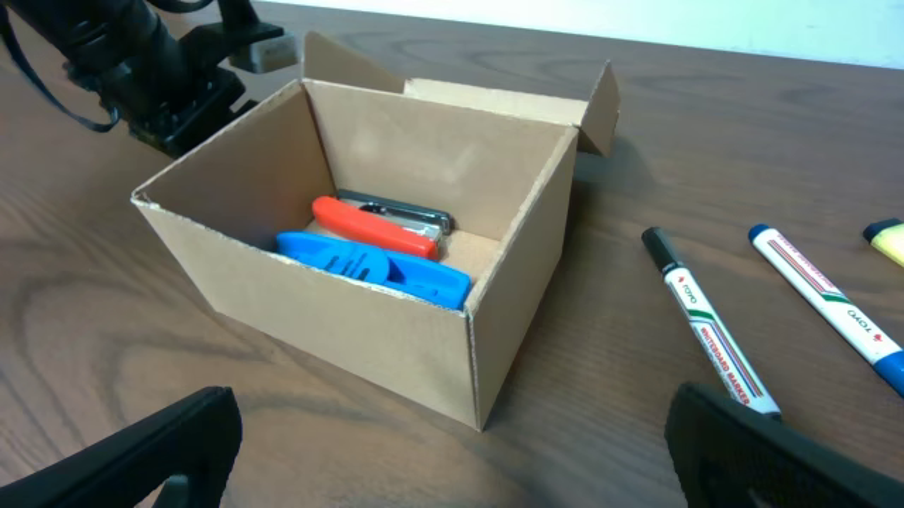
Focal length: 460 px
The off-center distance of the box located at (459, 148) from the gripper centerline is 0.6 cm to the right.
In the eye-in-hand camera, the up/down gap between the gripper's aim and the box located at (459, 148) is 1.2 cm up.
With respect to the gripper tips, the lateral displacement of the yellow highlighter located at (883, 233) is 26.9 cm to the right.
